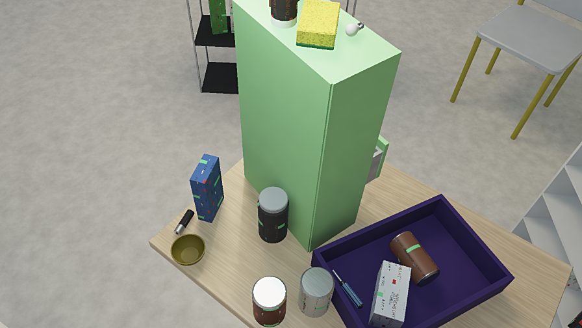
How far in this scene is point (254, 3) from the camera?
0.834 m

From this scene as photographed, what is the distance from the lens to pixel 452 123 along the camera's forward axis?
2416mm

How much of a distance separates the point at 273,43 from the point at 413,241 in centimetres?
58.3

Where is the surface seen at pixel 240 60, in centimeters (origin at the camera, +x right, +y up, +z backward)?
(-10.7, 21.7, -93.1)

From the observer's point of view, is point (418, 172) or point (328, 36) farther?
point (418, 172)

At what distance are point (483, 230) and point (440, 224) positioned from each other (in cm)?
11.4

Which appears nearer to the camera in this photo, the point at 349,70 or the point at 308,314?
the point at 349,70

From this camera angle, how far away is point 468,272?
1.089 m

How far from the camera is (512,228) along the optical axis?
6.294 ft

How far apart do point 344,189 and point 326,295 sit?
0.229 meters

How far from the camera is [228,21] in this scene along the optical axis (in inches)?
93.72

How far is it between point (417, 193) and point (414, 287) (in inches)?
11.19

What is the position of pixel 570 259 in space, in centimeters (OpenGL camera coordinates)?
(95.8, -32.6, -152.2)

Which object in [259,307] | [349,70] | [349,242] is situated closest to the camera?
[349,70]

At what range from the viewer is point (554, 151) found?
2309 mm

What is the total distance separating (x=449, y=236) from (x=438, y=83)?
5.514 ft

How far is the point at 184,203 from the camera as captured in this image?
201.9 centimetres

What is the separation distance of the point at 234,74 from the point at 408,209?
172.0 cm

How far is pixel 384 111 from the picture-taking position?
85.7 centimetres

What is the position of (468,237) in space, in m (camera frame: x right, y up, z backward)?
(0.436, -0.181, -1.090)

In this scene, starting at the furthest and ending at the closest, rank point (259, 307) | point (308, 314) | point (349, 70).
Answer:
point (308, 314)
point (259, 307)
point (349, 70)

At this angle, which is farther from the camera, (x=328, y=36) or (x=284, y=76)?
(x=284, y=76)

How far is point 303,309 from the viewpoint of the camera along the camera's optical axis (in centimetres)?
99.3
